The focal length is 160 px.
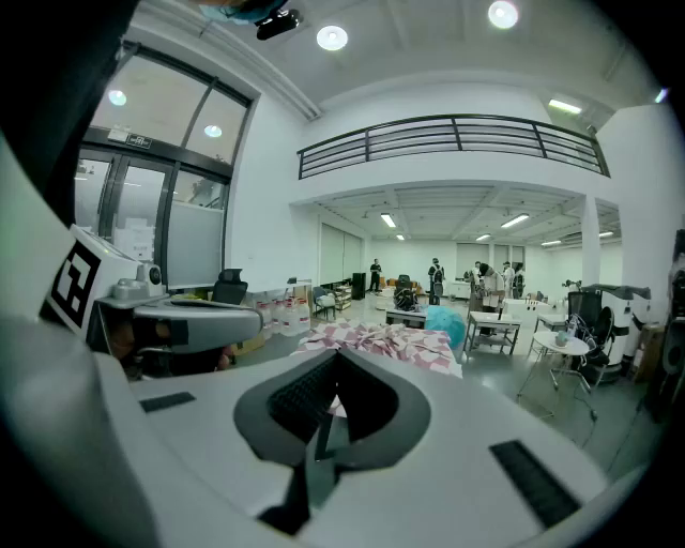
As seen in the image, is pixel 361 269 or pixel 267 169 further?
pixel 361 269

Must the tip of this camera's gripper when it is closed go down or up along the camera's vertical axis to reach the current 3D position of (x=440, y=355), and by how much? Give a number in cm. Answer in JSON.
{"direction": "down", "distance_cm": 34.1}

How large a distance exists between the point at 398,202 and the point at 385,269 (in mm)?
3916

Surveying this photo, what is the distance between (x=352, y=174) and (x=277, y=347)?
2892mm

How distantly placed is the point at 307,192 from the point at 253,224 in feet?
3.93

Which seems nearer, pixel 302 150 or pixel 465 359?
pixel 465 359

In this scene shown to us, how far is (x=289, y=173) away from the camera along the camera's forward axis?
3094mm

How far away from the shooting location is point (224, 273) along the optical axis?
5.270 ft

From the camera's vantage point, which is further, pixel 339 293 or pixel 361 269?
pixel 361 269

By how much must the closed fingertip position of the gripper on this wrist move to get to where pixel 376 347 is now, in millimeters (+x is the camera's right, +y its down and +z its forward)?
(164, 285, 566)

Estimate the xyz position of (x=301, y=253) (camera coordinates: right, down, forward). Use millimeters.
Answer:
(-923, -424, 3695)

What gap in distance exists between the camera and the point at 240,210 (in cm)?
228.8

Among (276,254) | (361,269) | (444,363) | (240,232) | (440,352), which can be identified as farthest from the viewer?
(361,269)

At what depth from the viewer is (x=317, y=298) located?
3874mm

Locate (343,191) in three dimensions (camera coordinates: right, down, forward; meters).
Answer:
(0.036, -1.359, 2.573)

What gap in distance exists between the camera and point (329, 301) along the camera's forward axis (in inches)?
149.56

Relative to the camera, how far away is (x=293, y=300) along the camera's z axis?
267.6 centimetres

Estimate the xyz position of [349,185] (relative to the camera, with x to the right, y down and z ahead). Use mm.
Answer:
(143, -1427, 2509)

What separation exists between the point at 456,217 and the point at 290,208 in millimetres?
4414

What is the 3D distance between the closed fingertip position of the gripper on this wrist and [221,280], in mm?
2027

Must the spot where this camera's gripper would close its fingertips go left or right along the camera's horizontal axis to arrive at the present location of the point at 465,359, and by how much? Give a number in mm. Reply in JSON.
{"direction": "right", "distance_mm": 1752}

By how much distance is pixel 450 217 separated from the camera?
3.98 meters

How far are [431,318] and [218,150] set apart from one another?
188.66 inches

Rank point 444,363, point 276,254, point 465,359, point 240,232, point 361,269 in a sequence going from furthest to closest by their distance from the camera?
1. point 361,269
2. point 276,254
3. point 240,232
4. point 465,359
5. point 444,363

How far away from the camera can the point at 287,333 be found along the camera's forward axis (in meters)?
2.36

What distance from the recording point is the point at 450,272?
5613mm

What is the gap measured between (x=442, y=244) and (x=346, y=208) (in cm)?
416.9
